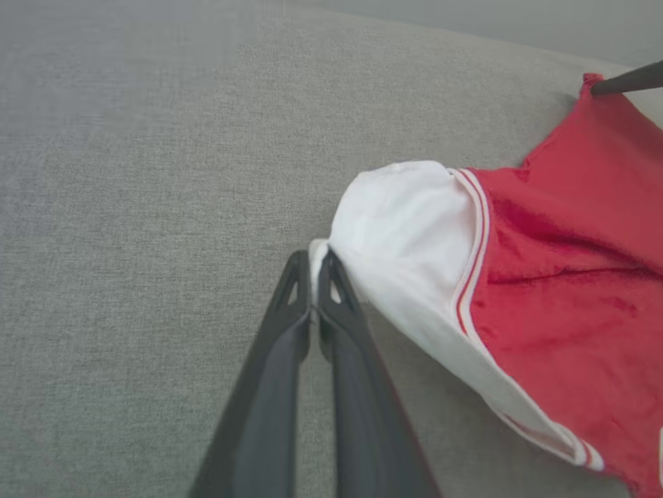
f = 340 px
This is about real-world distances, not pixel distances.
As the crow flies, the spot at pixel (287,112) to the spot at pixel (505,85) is 219 millimeters.
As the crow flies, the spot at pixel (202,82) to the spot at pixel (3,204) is 139 millimeters.
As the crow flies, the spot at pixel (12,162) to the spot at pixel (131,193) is 68 millimeters.
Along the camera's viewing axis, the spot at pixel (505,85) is 316 millimeters out.
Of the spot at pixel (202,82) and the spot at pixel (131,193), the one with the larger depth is the spot at pixel (202,82).
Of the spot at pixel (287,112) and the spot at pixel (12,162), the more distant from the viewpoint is the spot at pixel (287,112).
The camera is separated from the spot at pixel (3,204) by 149 millimeters.
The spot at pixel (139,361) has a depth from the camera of 137 millimeters.
